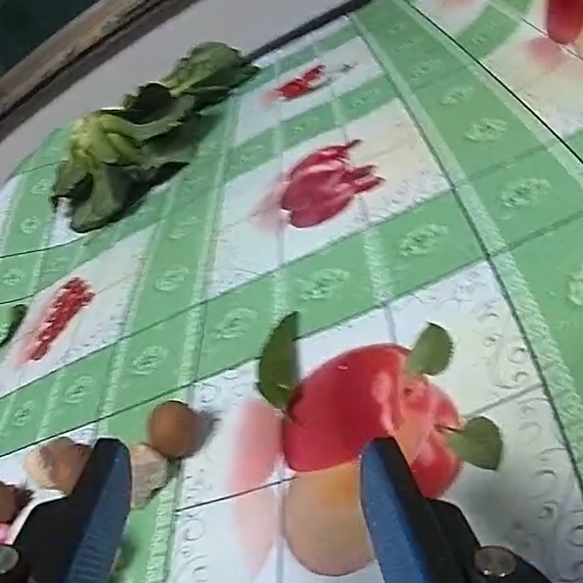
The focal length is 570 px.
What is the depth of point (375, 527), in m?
0.105
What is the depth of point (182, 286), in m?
0.328
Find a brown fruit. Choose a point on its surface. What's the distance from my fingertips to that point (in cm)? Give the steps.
Where the fingertips would meet: at (247, 468), depth: about 12.9 cm
Brown fruit: at (174, 420), depth: about 22.0 cm
Forward = object depth - fingertip depth = 22.0 - 12.9 = 9.1 cm
Right of the fingertips: about -2.8 cm
Down from the fingertips: about 0.7 cm
Distance = sqrt(forward^2 + right^2 + down^2) = sqrt(9.1^2 + (-2.8)^2 + 0.7^2) = 9.5 cm
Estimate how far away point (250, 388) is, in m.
0.236
